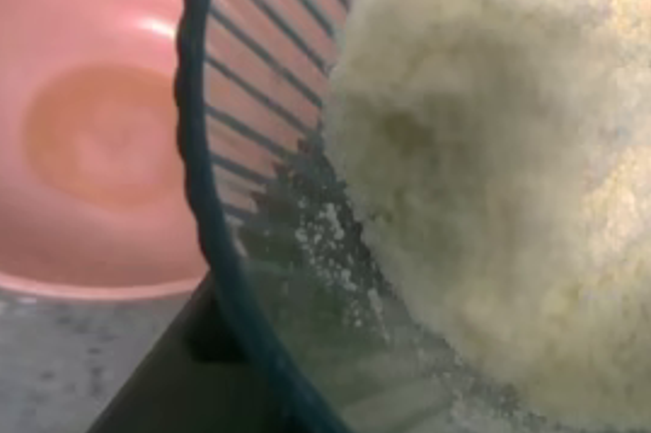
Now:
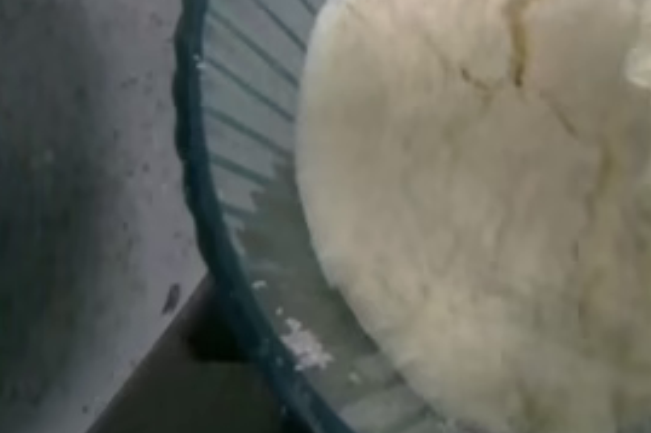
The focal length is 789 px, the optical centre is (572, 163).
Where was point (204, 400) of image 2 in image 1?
on the gripper
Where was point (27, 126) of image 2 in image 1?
out of view
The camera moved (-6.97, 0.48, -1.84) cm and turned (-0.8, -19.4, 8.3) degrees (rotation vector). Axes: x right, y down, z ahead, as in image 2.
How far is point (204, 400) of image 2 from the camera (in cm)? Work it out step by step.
In image 1: it moves with the camera, so can't triangulate
Depth ~ 7.5 cm
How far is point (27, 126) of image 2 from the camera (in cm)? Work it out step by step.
In image 1: out of view, so can't triangulate
Depth ~ 29.7 cm
